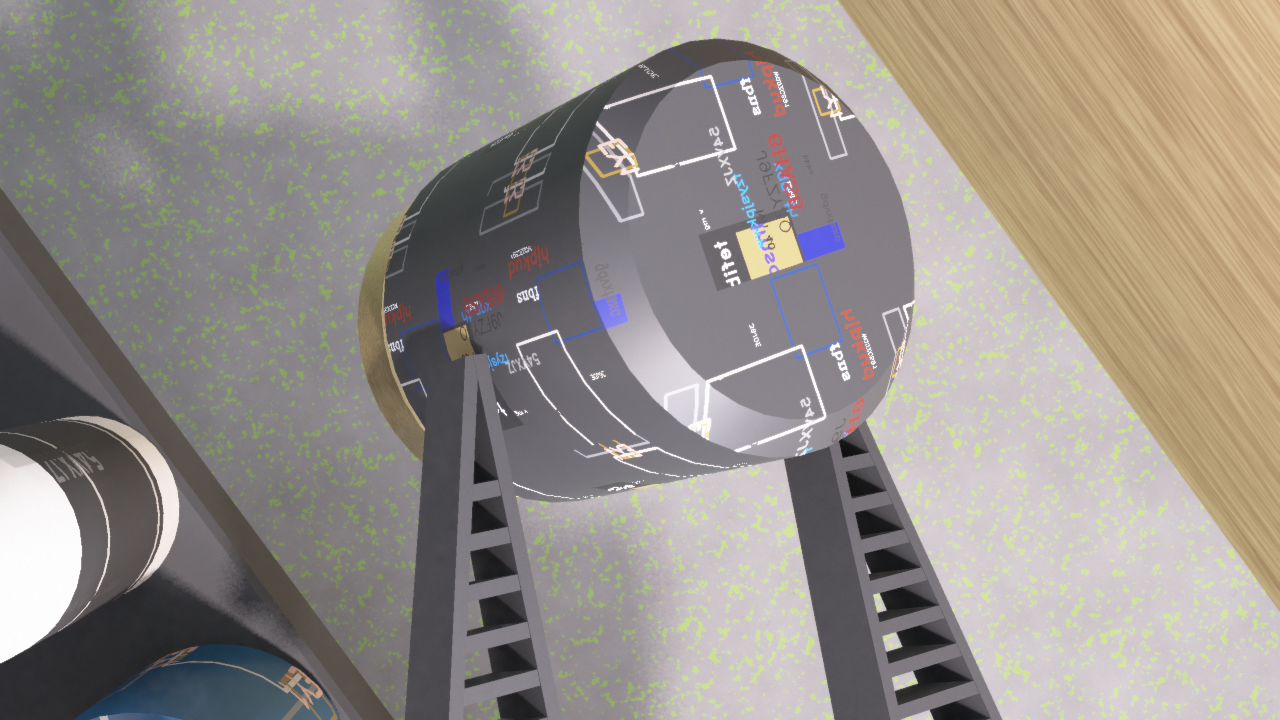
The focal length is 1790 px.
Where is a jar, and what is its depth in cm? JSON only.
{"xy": [654, 277], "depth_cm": 30.3}
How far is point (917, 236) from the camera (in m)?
1.119
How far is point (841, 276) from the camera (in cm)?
32.8
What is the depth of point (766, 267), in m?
0.318
